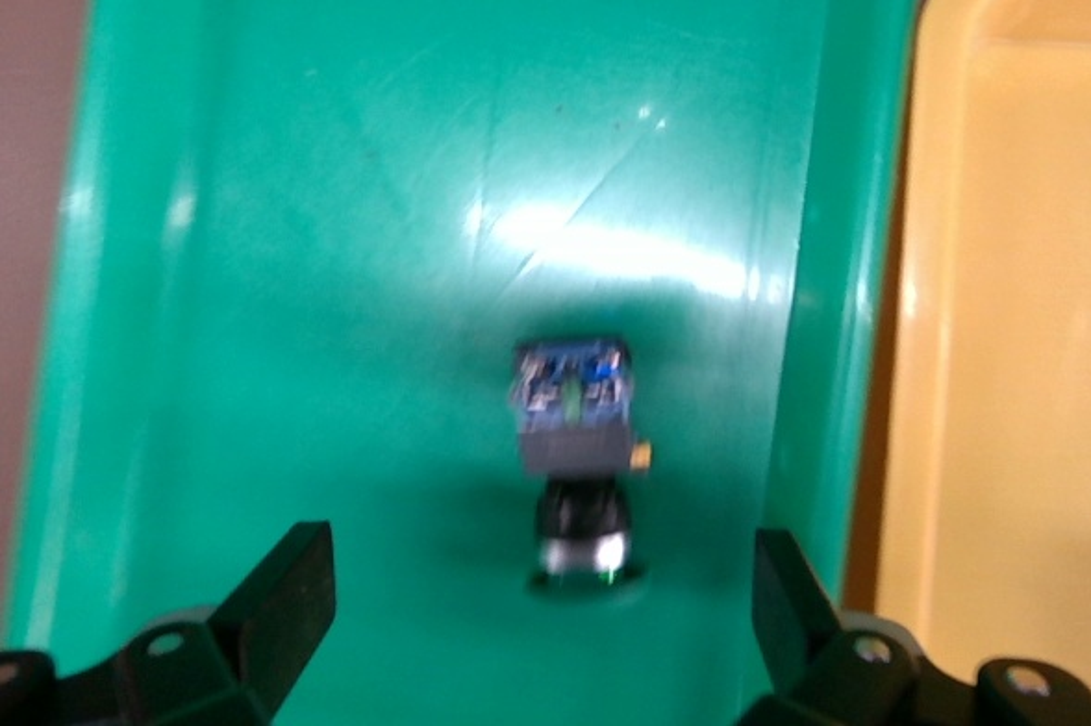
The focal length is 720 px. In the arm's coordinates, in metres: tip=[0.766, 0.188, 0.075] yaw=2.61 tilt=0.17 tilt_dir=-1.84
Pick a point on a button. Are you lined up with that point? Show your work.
Button: pixel (578, 458)
Going straight down, the gripper lands at: (567, 493)
Gap right in the image ≈ 0.004 m
Gap up in the image ≈ 0.011 m
Image right, in the arm's axes = (cos(yaw), sin(yaw)) = (cos(2.61), sin(2.61)) = (-0.862, 0.507)
Image up, in the arm's axes = (-sin(yaw), cos(yaw)) = (-0.507, -0.862)
Move = gap right × image right + gap up × image up = 0.004 × (-0.862, 0.507) + 0.011 × (-0.507, -0.862) = (-0.009, -0.007) m
Target = tip + move = (0.766, 0.188) + (-0.009, -0.007) = (0.757, 0.181) m
Distance to move = √((-0.009)² + (-0.007)²) = 0.011 m
Lined up (within 0.02 m)? 0.011 < 0.02, so yes
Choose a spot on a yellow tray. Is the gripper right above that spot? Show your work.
Yellow tray: pixel (1038, 300)
Going straight down, the gripper lands at: (567, 493)
Gap right in the image ≈ 0.152 m
Gap up in the image ≈ 0.055 m
Image right, in the arm's axes = (cos(yaw), sin(yaw)) = (cos(2.61), sin(2.61)) = (-0.862, 0.507)
Image up, in the arm's axes = (-sin(yaw), cos(yaw)) = (-0.507, -0.862)
Move = gap right × image right + gap up × image up = 0.152 × (-0.862, 0.507) + 0.055 × (-0.507, -0.862) = (-0.159, 0.030) m
Target = tip + move = (0.766, 0.188) + (-0.159, 0.030) = (0.607, 0.218) m
Distance to move = √((-0.159)² + 0.030²) = 0.162 m
Lined up (within 0.02 m)? 0.162 ≥ 0.02, so no
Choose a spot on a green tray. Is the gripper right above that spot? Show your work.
Green tray: pixel (369, 115)
Going straight down, the gripper lands at: (567, 493)
Gap right in the image ≈ -0.067 m
Gap up in the image ≈ 0.122 m
Image right, in the arm's axes = (cos(yaw), sin(yaw)) = (cos(2.61), sin(2.61)) = (-0.862, 0.507)
Image up, in the arm's axes = (-sin(yaw), cos(yaw)) = (-0.507, -0.862)
Move = gap right × image right + gap up × image up = -0.067 × (-0.862, 0.507) + 0.122 × (-0.507, -0.862) = (-0.004, -0.139) m
Target = tip + move = (0.766, 0.188) + (-0.004, -0.139) = (0.762, 0.049) m
Distance to move = √((-0.004)² + (-0.139)²) = 0.139 m
Lined up (within 0.02 m)? 0.139 ≥ 0.02, so no
